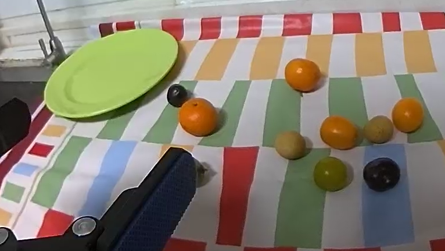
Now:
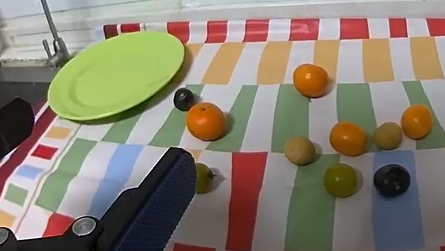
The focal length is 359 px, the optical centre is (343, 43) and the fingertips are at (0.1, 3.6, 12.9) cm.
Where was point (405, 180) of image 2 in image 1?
[395, 173]
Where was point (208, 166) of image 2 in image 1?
[200, 161]
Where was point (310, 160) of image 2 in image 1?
[301, 154]
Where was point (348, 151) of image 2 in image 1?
[339, 145]
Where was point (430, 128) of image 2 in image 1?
[421, 122]
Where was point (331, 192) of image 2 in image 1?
[321, 186]
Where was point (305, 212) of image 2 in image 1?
[296, 206]
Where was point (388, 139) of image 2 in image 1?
[379, 133]
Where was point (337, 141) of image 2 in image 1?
[327, 135]
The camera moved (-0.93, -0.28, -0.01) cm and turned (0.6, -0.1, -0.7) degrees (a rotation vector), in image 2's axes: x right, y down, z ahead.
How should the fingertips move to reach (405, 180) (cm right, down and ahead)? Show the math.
In image 1: (395, 173)
Lens distortion: too large to triangulate
Estimated depth ≈ 28.0 cm
Right of the camera ≈ 5.2 cm
Down from the camera ≈ 11.3 cm
From the fingertips = (right, down, depth) - fingertips = (5.2, 11.3, 28.0) - (0.1, 3.6, 12.9) = (5.1, 7.7, 15.1) cm
Would the fingertips close on that exact spot? no
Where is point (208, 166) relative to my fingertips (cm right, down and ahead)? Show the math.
In image 1: (200, 161)
Lens distortion: too large to triangulate
Estimated depth ≈ 31.4 cm
Right of the camera ≈ -13.0 cm
Down from the camera ≈ 11.8 cm
From the fingertips = (right, down, depth) - fingertips = (-13.0, 11.8, 31.4) - (0.1, 3.6, 12.9) = (-13.1, 8.2, 18.5) cm
Would the fingertips close on that exact spot? no
